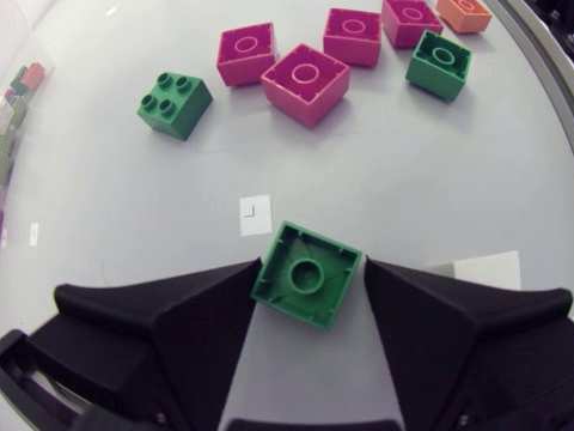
Q: Please work out how wide the small white marker @ 255,213 is. Give it in cm.
A: 1.5
Q: Pick the farther one: the small white marker @ 255,213 or the green brick @ 306,278.
A: small white marker
